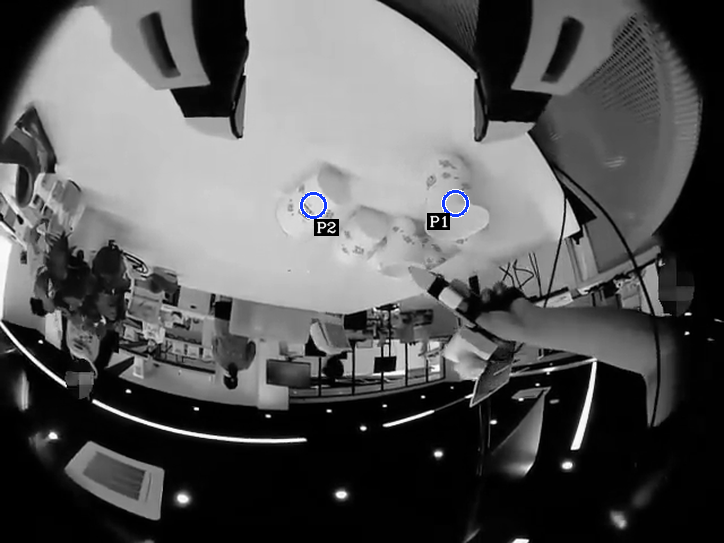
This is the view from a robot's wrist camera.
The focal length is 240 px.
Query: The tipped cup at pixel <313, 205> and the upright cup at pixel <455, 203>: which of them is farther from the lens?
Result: The tipped cup is deeper.
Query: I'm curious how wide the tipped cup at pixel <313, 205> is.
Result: Roughly 5.5 cm.
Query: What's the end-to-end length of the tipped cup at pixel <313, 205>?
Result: I'd put the tipped cup at pixel <313, 205> at 10.0 cm.
